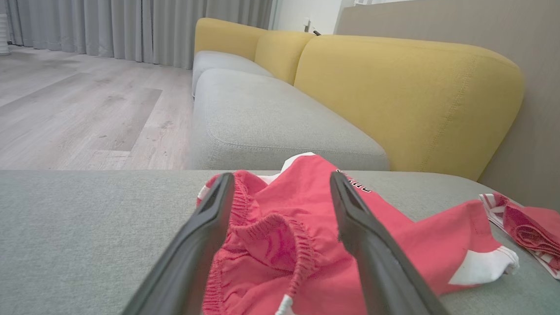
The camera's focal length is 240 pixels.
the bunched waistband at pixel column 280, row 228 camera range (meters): 0.17
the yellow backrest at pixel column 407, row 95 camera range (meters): 0.74
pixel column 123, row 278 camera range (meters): 0.17
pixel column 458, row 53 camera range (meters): 0.64
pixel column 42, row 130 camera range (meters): 1.05
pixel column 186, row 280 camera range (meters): 0.06
